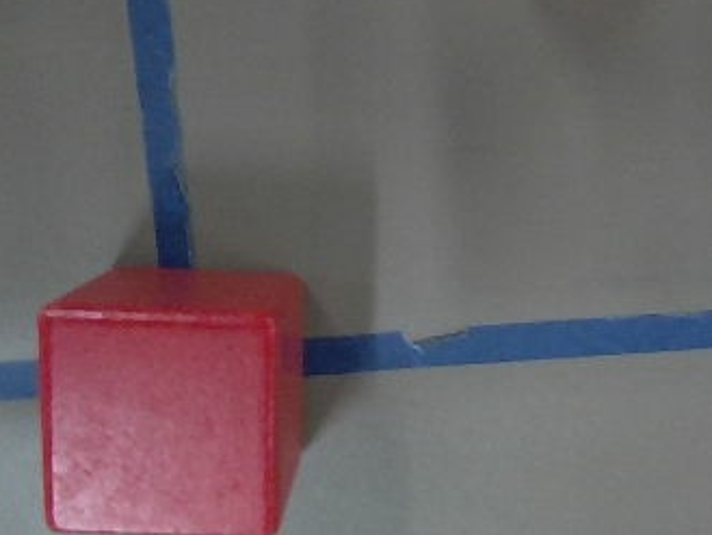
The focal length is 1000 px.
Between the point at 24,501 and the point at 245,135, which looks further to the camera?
the point at 24,501

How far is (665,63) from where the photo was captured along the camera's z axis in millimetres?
236

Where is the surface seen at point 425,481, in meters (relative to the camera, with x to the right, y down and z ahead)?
(0.018, 0.056, 0.258)

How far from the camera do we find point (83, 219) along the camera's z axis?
0.827 ft

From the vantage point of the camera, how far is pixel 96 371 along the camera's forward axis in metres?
0.207

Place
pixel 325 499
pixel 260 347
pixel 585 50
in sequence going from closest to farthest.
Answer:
pixel 260 347 → pixel 585 50 → pixel 325 499

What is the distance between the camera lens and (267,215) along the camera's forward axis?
24.9 centimetres

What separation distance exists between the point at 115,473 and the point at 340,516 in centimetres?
7.2

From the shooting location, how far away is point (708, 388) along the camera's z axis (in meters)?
0.249

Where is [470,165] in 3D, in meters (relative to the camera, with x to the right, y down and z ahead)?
(0.028, -0.025, 0.244)

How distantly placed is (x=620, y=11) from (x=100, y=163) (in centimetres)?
13.1

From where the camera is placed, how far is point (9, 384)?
0.261 metres

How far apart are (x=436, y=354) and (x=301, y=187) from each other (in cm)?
5.4

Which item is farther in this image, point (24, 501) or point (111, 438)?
point (24, 501)

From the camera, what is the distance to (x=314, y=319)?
0.253m

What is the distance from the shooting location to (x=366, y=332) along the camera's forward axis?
0.253 metres

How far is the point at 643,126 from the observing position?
0.239 meters

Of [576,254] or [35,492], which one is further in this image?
[35,492]

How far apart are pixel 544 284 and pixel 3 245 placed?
13.5 centimetres

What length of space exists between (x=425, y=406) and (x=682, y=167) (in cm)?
8.7

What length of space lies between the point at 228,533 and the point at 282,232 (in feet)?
0.248

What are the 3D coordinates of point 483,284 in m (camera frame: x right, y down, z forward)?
(0.032, 0.004, 0.248)

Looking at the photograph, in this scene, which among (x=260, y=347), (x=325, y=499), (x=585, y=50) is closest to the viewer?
(x=260, y=347)
